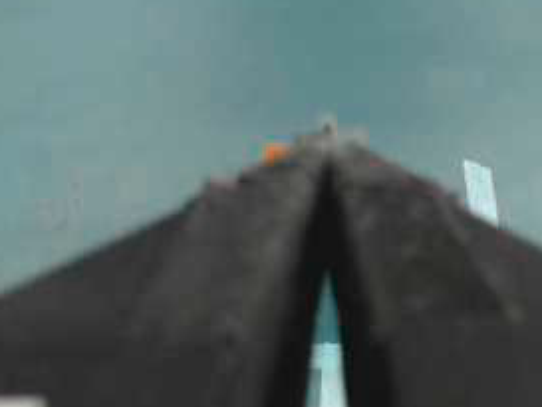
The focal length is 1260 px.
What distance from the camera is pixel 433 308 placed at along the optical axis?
0.253 ft

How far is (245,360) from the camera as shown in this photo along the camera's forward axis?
7.4 cm

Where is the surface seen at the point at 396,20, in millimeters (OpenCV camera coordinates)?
(65, -95, 652)

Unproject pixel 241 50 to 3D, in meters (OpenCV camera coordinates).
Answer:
(-0.015, -0.076, 0.629)

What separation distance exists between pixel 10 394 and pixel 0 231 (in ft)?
1.537

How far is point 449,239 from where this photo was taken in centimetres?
8.9

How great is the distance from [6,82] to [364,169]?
51.7cm

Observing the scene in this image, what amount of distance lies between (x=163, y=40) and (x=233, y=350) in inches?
22.51

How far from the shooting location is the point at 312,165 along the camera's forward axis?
0.115 m

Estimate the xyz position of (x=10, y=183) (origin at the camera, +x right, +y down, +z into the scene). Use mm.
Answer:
(-112, -9, 551)

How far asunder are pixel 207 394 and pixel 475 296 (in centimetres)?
2.0

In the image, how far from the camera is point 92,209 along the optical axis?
0.537 m

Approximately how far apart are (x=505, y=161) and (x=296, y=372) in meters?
0.473

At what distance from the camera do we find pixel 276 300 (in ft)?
0.285

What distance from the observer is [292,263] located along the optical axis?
0.314ft

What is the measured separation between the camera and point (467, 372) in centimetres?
6.8

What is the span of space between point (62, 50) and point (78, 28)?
0.019 m

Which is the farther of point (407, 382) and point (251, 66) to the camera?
point (251, 66)

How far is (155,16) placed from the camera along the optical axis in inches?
25.59
